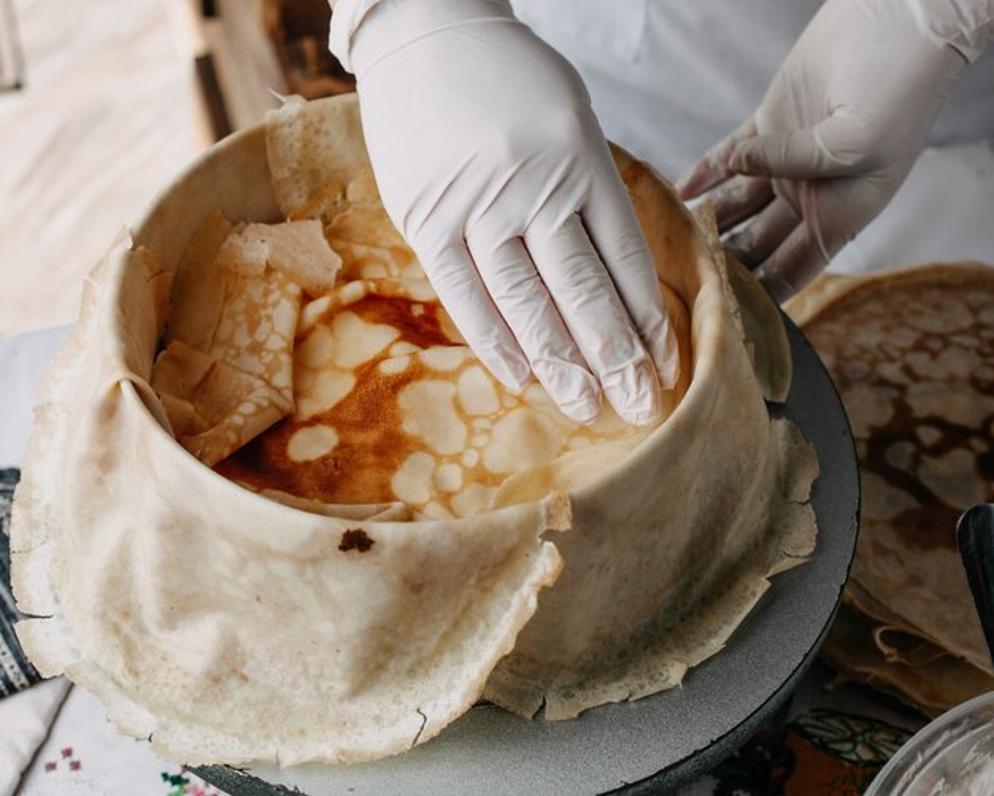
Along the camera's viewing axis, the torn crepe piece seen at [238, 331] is 72.1 cm out.
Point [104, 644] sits 64.7 cm from the camera.
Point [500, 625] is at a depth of 61.1 cm.
